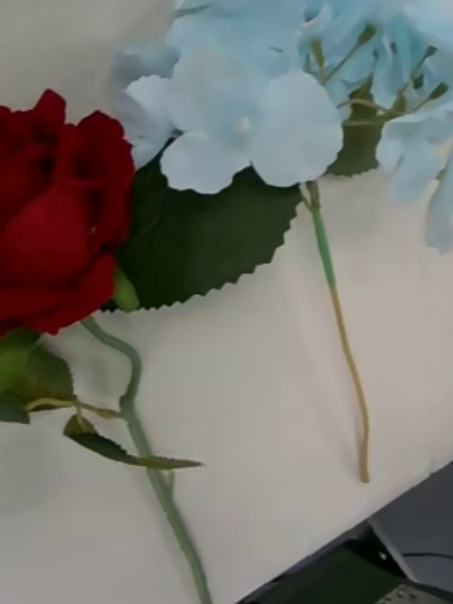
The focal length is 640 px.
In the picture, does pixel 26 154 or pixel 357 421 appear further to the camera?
pixel 357 421

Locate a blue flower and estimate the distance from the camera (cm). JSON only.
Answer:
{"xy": [306, 85], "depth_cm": 21.6}

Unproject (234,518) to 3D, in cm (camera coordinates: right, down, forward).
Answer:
(0.5, 11.7, 36.9)

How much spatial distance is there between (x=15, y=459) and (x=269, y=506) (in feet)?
0.49

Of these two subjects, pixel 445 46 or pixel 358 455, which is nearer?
pixel 445 46

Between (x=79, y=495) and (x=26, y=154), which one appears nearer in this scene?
(x=26, y=154)

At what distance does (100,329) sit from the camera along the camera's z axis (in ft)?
0.91

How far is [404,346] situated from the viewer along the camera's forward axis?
397mm

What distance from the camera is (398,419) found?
41.3cm

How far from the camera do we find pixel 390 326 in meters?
0.39

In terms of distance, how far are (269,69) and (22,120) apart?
88 mm

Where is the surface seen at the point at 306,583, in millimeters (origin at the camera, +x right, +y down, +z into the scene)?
(73, 251, 607)

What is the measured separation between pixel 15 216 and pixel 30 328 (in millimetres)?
55

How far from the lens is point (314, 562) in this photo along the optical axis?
62.8 centimetres

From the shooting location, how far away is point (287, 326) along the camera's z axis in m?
0.35

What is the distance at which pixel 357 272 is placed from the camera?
0.36 metres

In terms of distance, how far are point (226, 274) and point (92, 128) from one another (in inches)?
2.75

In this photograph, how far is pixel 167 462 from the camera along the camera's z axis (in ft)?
0.89
